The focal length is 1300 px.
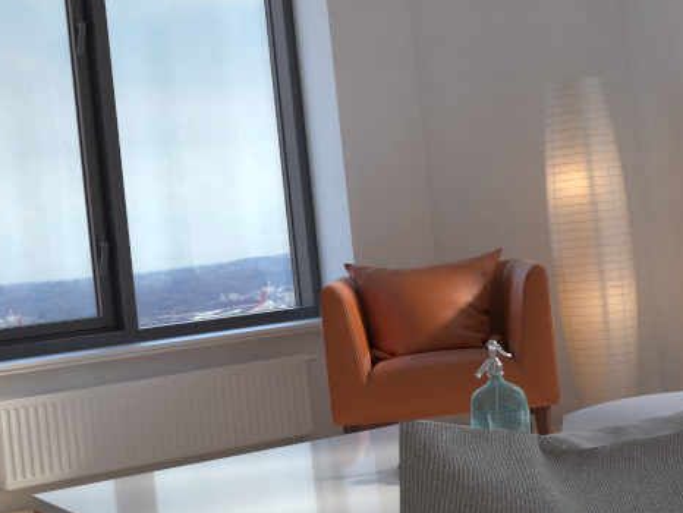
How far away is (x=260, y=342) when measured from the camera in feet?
19.5

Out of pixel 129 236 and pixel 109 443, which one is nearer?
pixel 109 443

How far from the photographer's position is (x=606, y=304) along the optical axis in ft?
18.1

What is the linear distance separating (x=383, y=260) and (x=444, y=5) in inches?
49.4

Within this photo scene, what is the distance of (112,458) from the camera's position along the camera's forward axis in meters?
5.46

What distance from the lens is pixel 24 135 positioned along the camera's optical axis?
576 centimetres

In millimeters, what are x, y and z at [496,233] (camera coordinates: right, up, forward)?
(733, 108, 6144)

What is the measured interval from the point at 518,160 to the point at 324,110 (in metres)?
0.94

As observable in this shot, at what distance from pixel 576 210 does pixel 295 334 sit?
1.43 m

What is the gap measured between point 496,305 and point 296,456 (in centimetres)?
253

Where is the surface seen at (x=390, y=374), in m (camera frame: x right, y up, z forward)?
(0.19, -0.45, 4.95)

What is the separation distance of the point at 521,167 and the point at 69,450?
7.92 ft

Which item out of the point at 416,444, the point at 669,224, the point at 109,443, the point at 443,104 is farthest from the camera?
the point at 443,104

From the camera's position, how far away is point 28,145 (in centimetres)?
577

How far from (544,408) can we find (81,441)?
1.91m

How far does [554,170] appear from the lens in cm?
558

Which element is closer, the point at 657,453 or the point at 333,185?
the point at 657,453

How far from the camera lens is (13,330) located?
5661mm

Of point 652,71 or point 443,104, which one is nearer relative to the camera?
point 652,71

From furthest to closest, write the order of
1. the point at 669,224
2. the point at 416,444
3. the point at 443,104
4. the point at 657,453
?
the point at 443,104 → the point at 669,224 → the point at 657,453 → the point at 416,444

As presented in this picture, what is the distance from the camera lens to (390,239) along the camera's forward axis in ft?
20.0

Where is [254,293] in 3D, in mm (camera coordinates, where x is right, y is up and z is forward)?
(-419, -179, 6268)

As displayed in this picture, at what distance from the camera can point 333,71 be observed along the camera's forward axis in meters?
6.00
